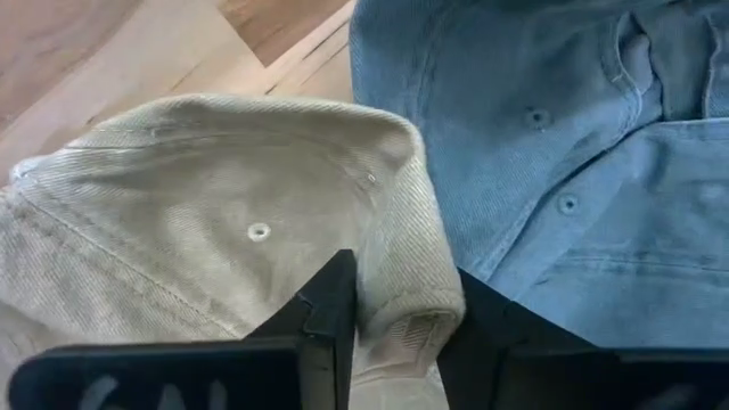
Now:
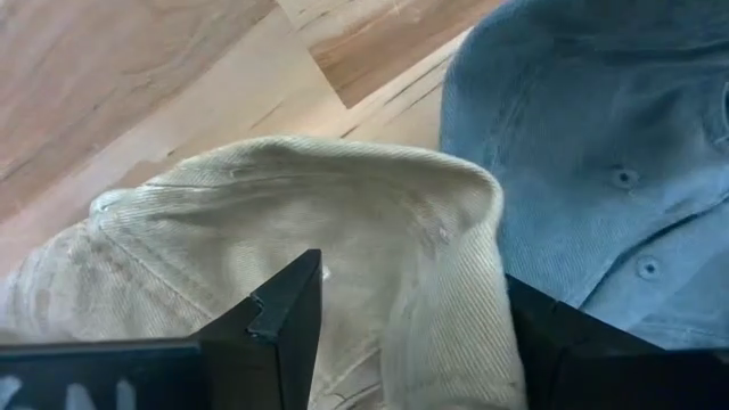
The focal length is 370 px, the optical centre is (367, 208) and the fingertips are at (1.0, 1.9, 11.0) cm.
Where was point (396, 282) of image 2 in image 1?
[337, 233]
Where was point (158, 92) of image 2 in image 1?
[67, 57]
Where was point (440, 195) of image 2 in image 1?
[364, 146]
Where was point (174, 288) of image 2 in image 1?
[110, 252]
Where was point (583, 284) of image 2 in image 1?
[511, 221]
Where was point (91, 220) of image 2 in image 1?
[10, 187]
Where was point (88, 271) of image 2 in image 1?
[13, 238]
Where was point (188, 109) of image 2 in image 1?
[102, 74]
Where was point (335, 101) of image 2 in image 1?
[252, 60]
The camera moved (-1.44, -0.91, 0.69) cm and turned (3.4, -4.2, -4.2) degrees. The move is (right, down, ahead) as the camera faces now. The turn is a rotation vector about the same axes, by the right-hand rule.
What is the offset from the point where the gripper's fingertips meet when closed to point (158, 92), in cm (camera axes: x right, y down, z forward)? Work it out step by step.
In image 1: (67, 57)
Lens distortion: small
With the camera's turn undone = (67, 57) rotated by (-3.4, 4.2, 4.2) degrees = (125, 70)
Shift in x = 125 - 158 = -33 px
Pixels from centre = 125 - 367 = -242 px
Depth = (focal length * move right - pixels from centre * move ahead) / shift = (370 * (-1.44) - (-242) * 0.69) / (-33) = (-532.8 - (-166.98)) / (-33) = -365.82 / (-33) = 11.1 cm
Right of the camera = (x - centre x) * depth / focal length = (158 - 367) * 11.1 / 370 = -6.3 cm
Down from the camera = (y - centre y) * depth / focal length = (92 - 208) * 11.1 / 370 = -3.5 cm
From the fingertips = (right, down, depth) - fingertips = (-6.3, -3.5, 11.1) - (1.0, 1.9, 11.0) = (-7.3, -5.4, 0.1) cm
Would the fingertips close on that exact spot? no
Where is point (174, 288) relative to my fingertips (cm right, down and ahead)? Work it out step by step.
In image 1: (110, 252)
Lens distortion: small
With the camera's turn undone = (110, 252) rotated by (-3.4, 4.2, 4.2) degrees = (144, 255)
Shift in y = 255 - 288 = -33 px
Pixels from centre = 255 - 208 = 47 px
Depth = (focal length * move down - pixels from centre * move ahead) / shift = (370 * (-0.91) - 47 * 0.69) / (-33) = (-336.7 - 32.43) / (-33) = -369.13 / (-33) = 11.2 cm
Right of the camera = (x - centre x) * depth / focal length = (174 - 367) * 11.2 / 370 = -5.8 cm
Down from the camera = (y - centre y) * depth / focal length = (288 - 208) * 11.2 / 370 = 2.4 cm
From the fingertips = (right, down, depth) - fingertips = (-5.8, 2.4, 11.2) - (1.0, 1.9, 11.0) = (-6.8, 0.5, 0.2) cm
Would the fingertips close on that exact spot? no
